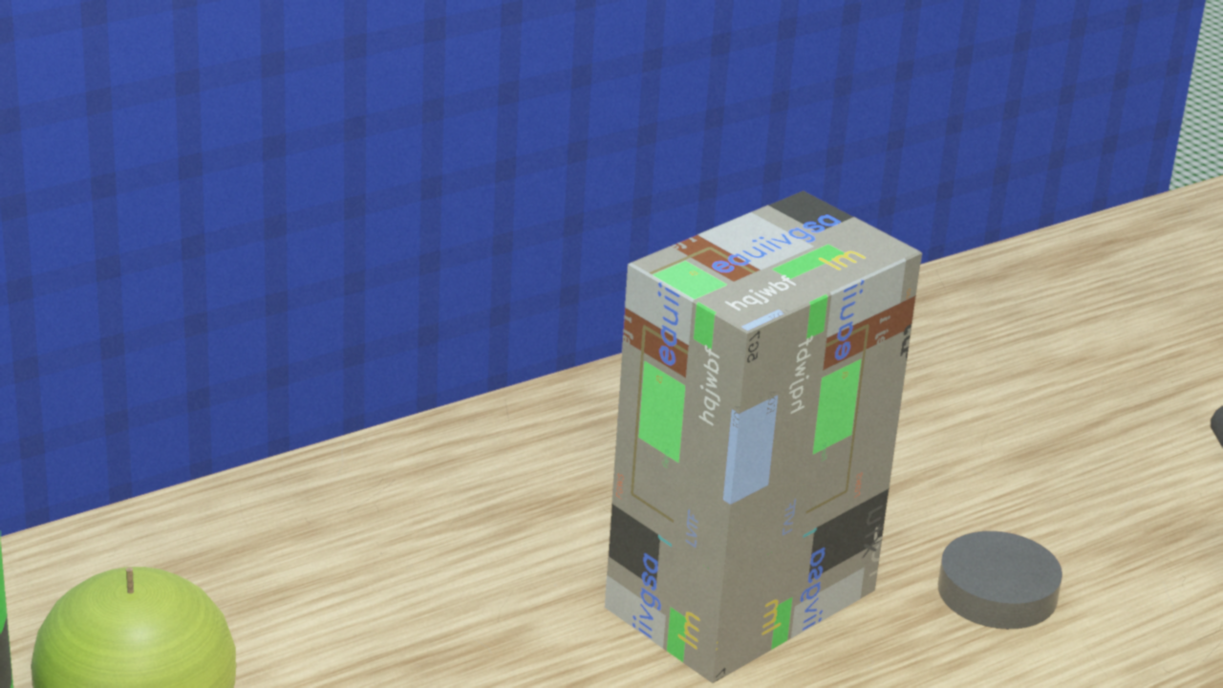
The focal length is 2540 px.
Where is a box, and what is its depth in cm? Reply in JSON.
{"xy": [757, 429], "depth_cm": 94.3}
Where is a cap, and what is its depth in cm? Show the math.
Location: (999, 579)
Edges: (939, 570), (1059, 590)
Size in the image = √((1059 - 939)² + (590 - 570)²) = 122 px
Actual size ≈ 4.9 cm
Depth = focal length · actual size / size in the image = 2540 · 4.9 / 122 = 102.0 cm
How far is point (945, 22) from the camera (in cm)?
159.7
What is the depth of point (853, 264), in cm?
95.8
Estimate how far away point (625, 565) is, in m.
1.014
